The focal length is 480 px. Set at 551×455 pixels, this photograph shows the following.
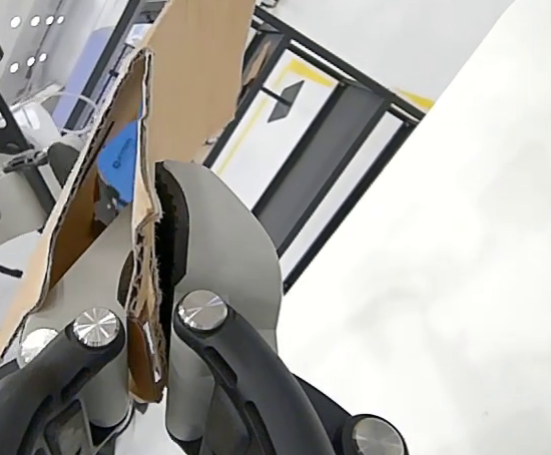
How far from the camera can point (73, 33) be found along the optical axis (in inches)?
222.20

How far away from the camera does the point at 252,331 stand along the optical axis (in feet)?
0.292

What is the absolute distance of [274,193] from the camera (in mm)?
1414

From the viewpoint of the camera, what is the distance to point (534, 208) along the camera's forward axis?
41.8 centimetres

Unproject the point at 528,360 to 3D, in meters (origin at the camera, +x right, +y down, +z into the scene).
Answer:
(0.169, 0.091, 0.370)

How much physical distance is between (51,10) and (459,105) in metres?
6.362

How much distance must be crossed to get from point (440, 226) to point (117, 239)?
17.01 inches

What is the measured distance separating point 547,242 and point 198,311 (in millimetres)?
373

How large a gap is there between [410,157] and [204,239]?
0.518 m

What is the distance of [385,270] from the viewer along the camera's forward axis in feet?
1.785

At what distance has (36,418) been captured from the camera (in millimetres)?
72

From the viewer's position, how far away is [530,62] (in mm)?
485

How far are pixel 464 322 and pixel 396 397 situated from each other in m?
0.090

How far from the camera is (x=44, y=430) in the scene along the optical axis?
7.3 cm

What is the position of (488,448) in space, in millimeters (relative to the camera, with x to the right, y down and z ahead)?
(141, 150, 367)

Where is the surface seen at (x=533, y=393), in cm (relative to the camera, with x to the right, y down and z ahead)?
(16.6, 10.9, 35.8)

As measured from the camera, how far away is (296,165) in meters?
1.393

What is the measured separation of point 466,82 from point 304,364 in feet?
1.197
